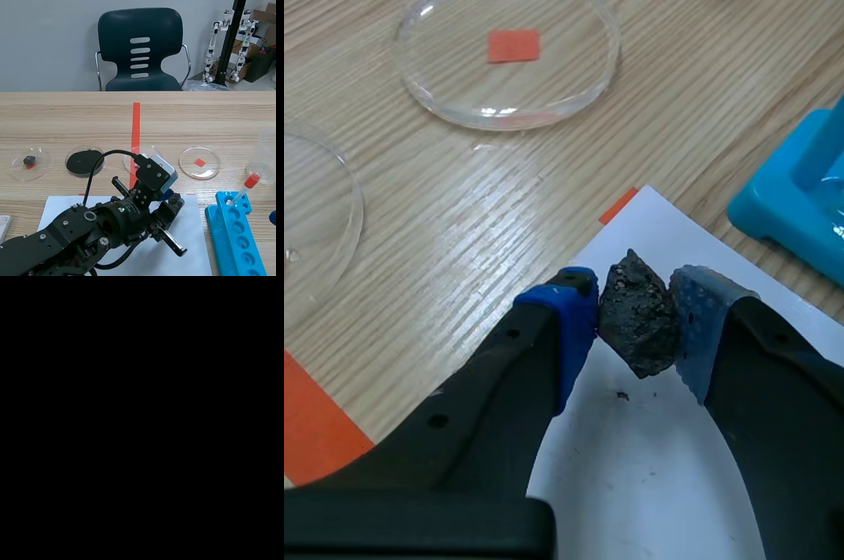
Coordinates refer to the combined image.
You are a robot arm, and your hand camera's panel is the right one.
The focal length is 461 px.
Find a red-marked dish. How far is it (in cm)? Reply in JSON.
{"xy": [453, 64], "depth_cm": 18.8}
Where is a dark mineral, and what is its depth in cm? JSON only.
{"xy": [640, 313], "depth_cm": 12.7}
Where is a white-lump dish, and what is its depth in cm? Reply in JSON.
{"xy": [309, 188], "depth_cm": 16.0}
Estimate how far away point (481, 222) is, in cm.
15.6
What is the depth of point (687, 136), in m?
0.18
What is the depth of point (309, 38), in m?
0.19
